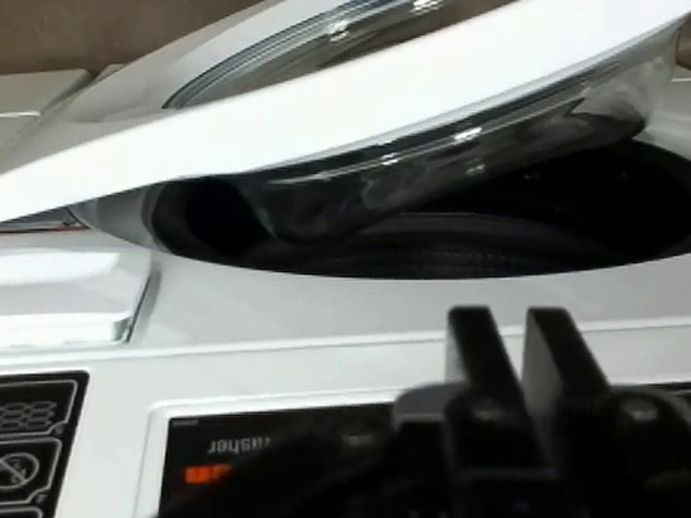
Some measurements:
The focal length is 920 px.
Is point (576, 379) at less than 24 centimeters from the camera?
yes
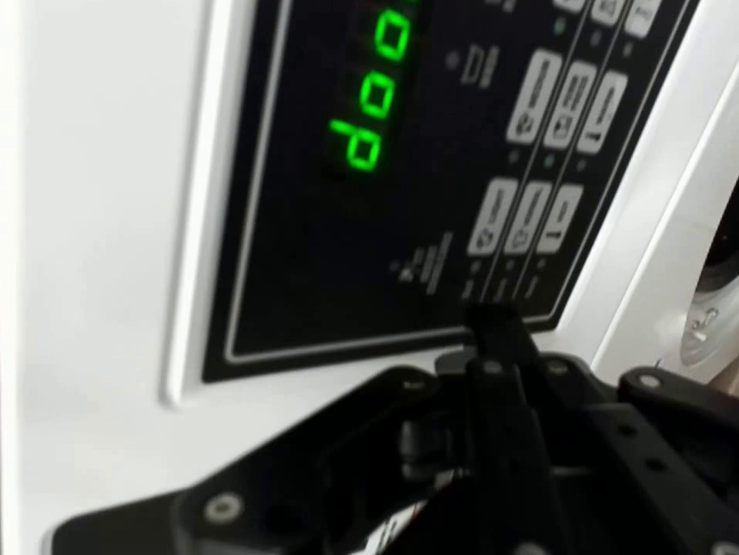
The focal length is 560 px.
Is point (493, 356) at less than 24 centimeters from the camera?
yes
